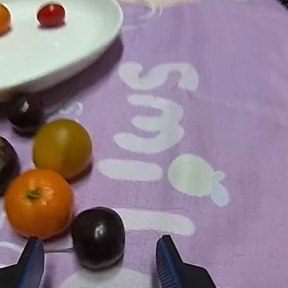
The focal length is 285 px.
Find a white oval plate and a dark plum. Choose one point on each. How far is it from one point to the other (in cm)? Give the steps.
White oval plate: pixel (32, 54), depth ≈ 26.4 cm
Dark plum: pixel (98, 234), depth ≈ 13.1 cm
Gap across the image ≈ 16.3 cm
Depth gap = 26.4 − 13.1 = 13.3 cm
Distance = √(gap across the image² + depth gap²) = √(16.3² + 13.3²) = 21.0 cm
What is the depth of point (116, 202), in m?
0.167
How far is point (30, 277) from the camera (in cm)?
9.8
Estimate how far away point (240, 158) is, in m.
0.181
